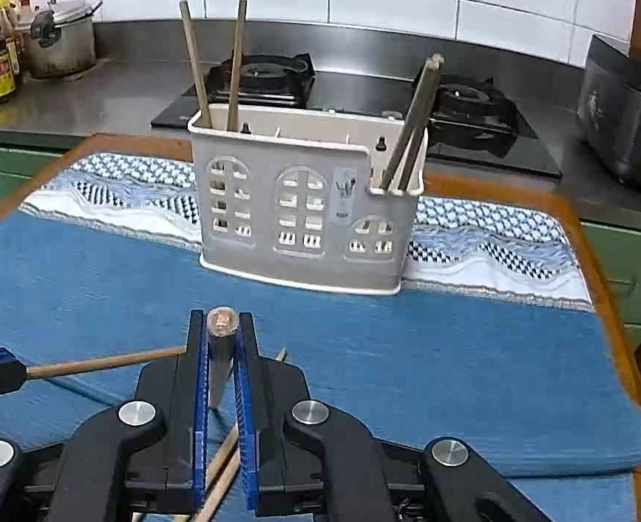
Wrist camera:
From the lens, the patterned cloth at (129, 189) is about 521 millimetres away.
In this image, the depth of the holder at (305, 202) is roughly 364 millimetres.
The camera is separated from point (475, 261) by 464 millimetres.
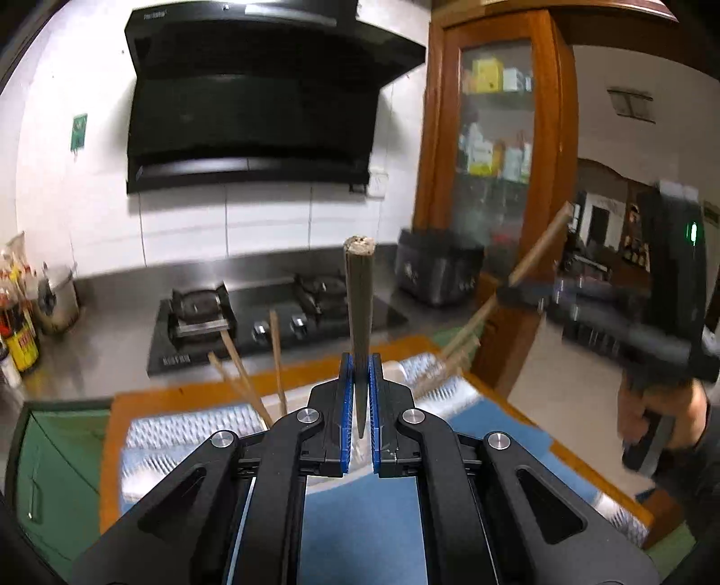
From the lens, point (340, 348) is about 687 millimetres away.
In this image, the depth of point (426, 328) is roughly 817 millimetres.
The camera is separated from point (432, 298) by 936 millimetres.
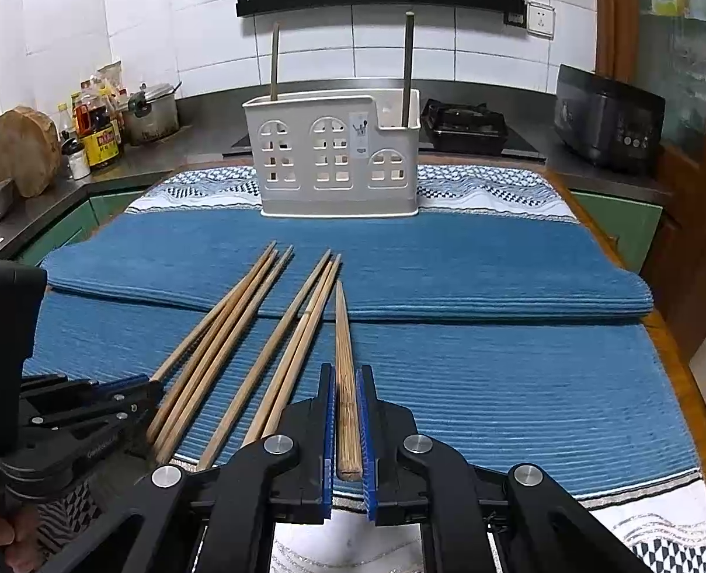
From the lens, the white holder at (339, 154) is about 371 millimetres away.
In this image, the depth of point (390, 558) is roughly 145 millimetres.
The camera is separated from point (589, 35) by 795 millimetres.
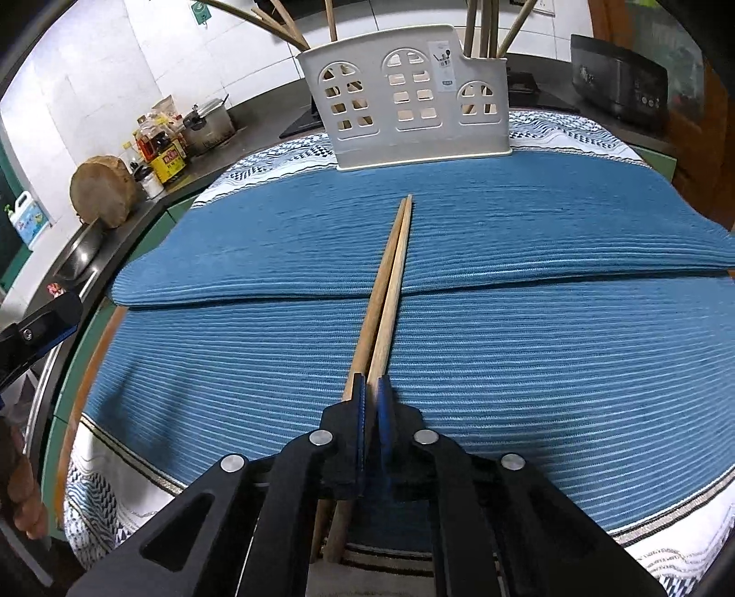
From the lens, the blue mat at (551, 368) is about 116 millimetres away.
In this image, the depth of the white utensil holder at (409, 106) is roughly 207 millimetres.
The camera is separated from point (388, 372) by 140 millimetres.
